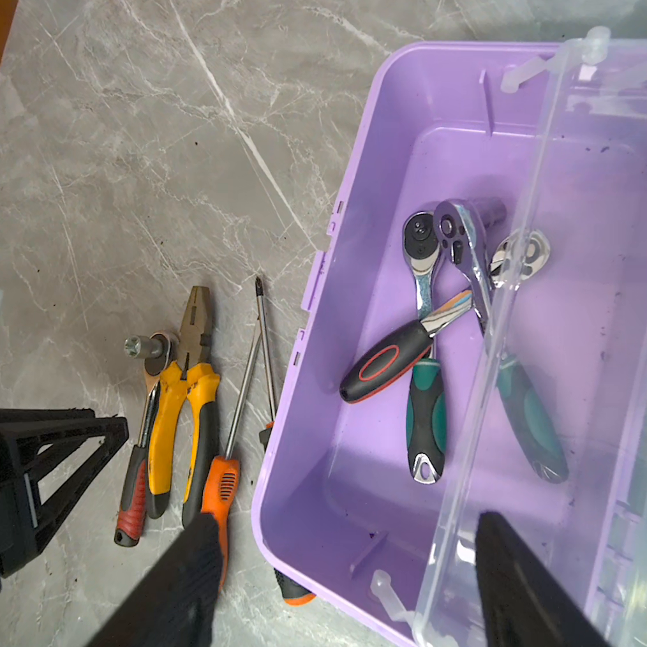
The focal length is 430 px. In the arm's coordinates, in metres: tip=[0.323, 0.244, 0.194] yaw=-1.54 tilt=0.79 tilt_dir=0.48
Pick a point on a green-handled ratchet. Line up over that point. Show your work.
Green-handled ratchet: at (425, 408)
Spot straight below the gripper: (463, 445)
Gap right in the image ~ -0.017 m
Gap up in the image ~ 0.021 m
Image right, in the arm's axes = (cos(yaw), sin(yaw)) = (cos(-1.54), sin(-1.54)) = (0.031, -1.000)
Image up, in the arm's axes = (-sin(yaw), cos(yaw)) = (1.000, 0.031)
Move = gap right * image right + gap up * image up = -0.017 * (0.031, -1.000) + 0.021 * (1.000, 0.031) = (0.020, 0.018) m
Target = tip + move = (0.323, 0.244) + (0.020, 0.018) = (0.343, 0.262) m
Distance to move = sqrt(0.020**2 + 0.018**2) = 0.027 m
Already lined up (within 0.02 m)? 0.027 >= 0.02, so no
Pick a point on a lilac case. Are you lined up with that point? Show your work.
Lilac case: at (444, 170)
Spot straight below the gripper: (463, 445)
Gap right in the image ~ -0.001 m
Gap up in the image ~ 0.165 m
Image right, in the arm's axes = (cos(yaw), sin(yaw)) = (cos(-1.54), sin(-1.54)) = (0.031, -1.000)
Image up, in the arm's axes = (-sin(yaw), cos(yaw)) = (1.000, 0.031)
Move = gap right * image right + gap up * image up = -0.001 * (0.031, -1.000) + 0.165 * (1.000, 0.031) = (0.165, 0.006) m
Target = tip + move = (0.323, 0.244) + (0.165, 0.006) = (0.488, 0.250) m
Distance to move = sqrt(0.165**2 + 0.006**2) = 0.165 m
Lined up (within 0.02 m)? 0.165 >= 0.02, so no
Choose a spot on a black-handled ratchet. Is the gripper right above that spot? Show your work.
Black-handled ratchet: at (385, 362)
Spot straight below the gripper: (463, 445)
Gap right in the image ~ -0.039 m
Gap up in the image ~ 0.045 m
Image right, in the arm's axes = (cos(yaw), sin(yaw)) = (cos(-1.54), sin(-1.54)) = (0.031, -1.000)
Image up, in the arm's axes = (-sin(yaw), cos(yaw)) = (1.000, 0.031)
Move = gap right * image right + gap up * image up = -0.039 * (0.031, -1.000) + 0.045 * (1.000, 0.031) = (0.044, 0.040) m
Target = tip + move = (0.323, 0.244) + (0.044, 0.040) = (0.367, 0.284) m
Distance to move = sqrt(0.044**2 + 0.040**2) = 0.059 m
Lined up (within 0.02 m)? 0.059 >= 0.02, so no
